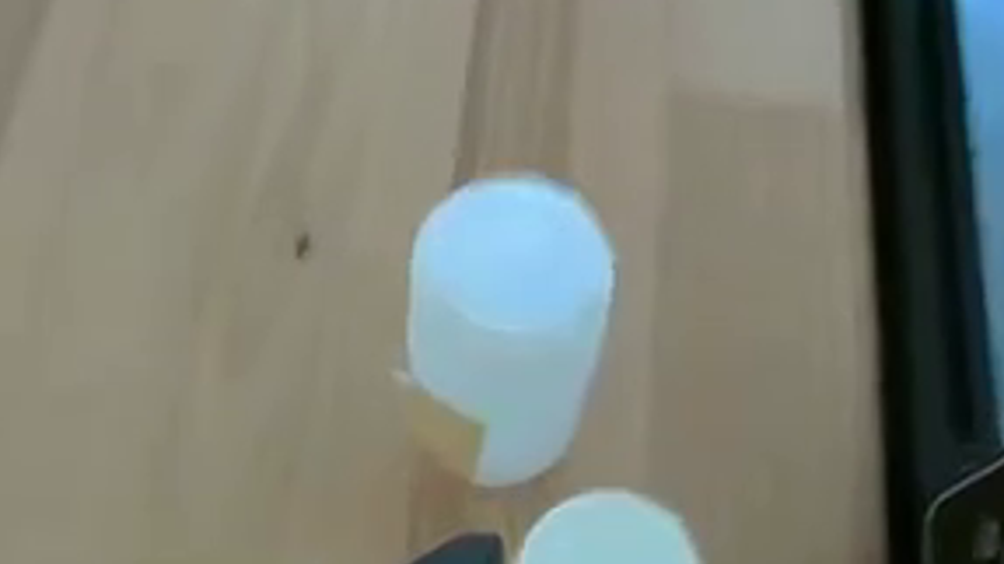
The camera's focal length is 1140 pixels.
The white bottle at (508, 250) is approximately 3.2 cm in width.
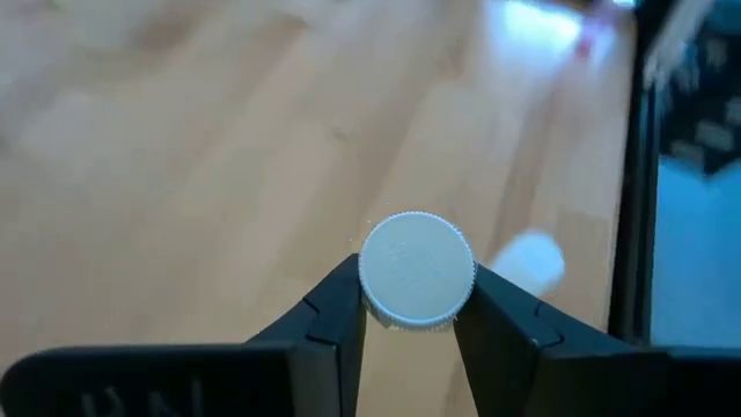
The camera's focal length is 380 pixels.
The white cap at (415, 264) is approximately 2.7 cm in width.
